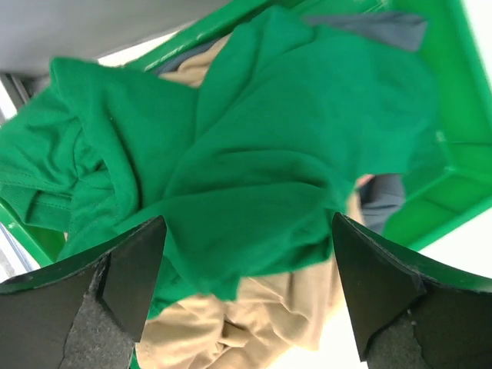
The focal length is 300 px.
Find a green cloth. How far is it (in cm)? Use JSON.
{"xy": [248, 161], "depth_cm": 15.5}
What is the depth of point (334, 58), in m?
0.189
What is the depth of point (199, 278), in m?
0.150
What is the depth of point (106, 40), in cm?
24.4
